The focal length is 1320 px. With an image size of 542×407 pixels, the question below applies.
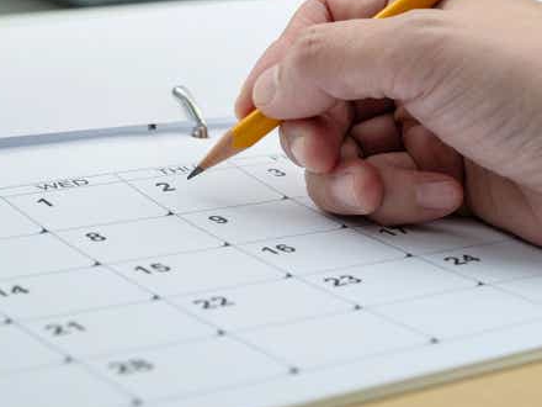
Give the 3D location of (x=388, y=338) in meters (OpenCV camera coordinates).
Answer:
(0.04, 0.05, 0.45)

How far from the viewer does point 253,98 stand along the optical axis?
2.02ft

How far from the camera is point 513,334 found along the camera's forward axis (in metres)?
0.46

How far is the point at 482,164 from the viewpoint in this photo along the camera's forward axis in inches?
23.1

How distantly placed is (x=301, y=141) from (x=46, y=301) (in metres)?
0.18

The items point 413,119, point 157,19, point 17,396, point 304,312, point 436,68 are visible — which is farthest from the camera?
point 157,19

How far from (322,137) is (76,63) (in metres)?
0.18

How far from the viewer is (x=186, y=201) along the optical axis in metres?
0.60

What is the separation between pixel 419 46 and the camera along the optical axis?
0.55 meters

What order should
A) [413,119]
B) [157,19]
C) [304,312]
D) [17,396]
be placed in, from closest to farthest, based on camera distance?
[17,396] < [304,312] < [413,119] < [157,19]

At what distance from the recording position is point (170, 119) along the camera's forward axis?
706mm

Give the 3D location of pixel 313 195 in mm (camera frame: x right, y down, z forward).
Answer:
(19, -4, 601)

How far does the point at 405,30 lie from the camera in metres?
0.56

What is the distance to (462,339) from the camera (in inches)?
17.8

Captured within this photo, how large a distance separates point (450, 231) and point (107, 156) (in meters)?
0.18

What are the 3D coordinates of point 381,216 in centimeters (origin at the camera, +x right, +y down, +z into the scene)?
(5, 1, 59)

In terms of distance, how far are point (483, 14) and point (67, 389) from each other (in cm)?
27

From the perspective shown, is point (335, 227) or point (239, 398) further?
point (335, 227)

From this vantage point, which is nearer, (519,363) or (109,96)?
(519,363)

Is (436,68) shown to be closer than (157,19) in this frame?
Yes

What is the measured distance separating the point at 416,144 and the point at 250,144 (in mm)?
84

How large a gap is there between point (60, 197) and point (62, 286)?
4.3 inches

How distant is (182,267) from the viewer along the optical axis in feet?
1.68
